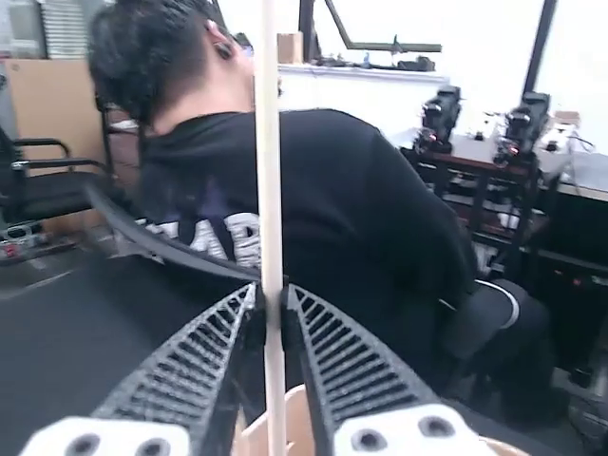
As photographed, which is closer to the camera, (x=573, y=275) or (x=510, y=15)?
(x=573, y=275)

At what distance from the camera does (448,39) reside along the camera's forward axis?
1966mm

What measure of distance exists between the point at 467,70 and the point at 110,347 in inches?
75.30

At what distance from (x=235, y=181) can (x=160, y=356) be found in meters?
0.451

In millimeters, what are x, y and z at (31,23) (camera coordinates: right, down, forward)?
(-1290, -958, 2083)

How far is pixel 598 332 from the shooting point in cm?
128.8

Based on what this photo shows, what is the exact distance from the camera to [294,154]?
49.6 cm

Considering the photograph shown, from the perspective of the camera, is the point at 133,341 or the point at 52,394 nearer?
the point at 52,394

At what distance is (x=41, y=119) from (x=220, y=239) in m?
1.870

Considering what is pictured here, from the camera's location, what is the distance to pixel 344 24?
236.2 cm

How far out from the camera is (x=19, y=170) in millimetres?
1538

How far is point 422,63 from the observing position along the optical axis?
2082 mm

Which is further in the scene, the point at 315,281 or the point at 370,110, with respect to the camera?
the point at 370,110

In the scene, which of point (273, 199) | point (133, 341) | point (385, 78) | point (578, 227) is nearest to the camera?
point (273, 199)

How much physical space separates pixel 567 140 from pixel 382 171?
1134 millimetres

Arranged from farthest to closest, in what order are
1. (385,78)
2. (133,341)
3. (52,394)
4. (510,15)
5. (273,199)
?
(385,78) → (510,15) → (133,341) → (52,394) → (273,199)

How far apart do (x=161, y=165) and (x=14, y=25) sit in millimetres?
2127

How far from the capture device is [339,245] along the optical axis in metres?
0.538

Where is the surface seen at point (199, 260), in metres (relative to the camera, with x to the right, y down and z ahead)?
(-0.122, 0.048, 0.530)

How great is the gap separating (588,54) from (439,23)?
0.713 metres

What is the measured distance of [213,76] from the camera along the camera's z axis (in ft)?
1.904

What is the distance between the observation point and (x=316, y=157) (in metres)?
0.502

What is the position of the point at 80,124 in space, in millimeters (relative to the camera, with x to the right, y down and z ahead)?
(-1071, -474, 2128)
